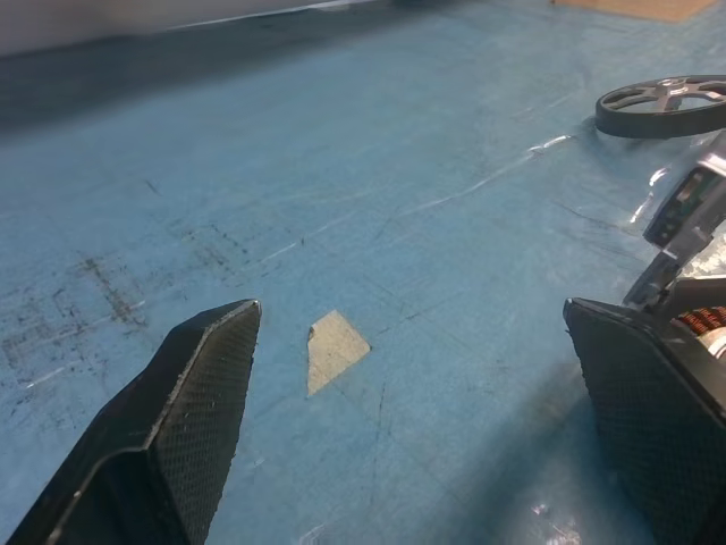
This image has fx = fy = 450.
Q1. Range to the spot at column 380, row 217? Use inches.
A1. The camera is 8.7 inches from the spot at column 380, row 217.

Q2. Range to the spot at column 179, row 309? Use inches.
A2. The camera is 6.9 inches from the spot at column 179, row 309.

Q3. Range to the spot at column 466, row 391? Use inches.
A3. The camera is 5.8 inches from the spot at column 466, row 391.

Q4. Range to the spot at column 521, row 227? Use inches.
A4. The camera is 8.5 inches from the spot at column 521, row 227.

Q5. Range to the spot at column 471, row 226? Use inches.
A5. The camera is 8.5 inches from the spot at column 471, row 226.

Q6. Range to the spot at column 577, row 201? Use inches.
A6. The camera is 9.2 inches from the spot at column 577, row 201.

